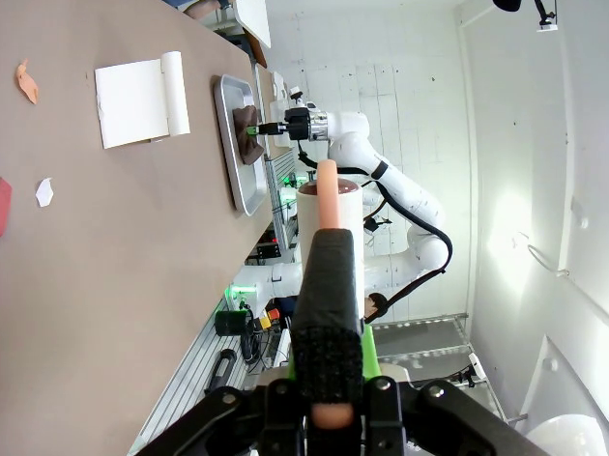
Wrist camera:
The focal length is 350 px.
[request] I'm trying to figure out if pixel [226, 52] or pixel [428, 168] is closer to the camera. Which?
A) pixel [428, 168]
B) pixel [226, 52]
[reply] B
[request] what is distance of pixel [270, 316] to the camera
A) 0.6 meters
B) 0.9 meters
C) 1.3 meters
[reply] C
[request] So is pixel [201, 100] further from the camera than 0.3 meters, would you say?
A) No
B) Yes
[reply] B
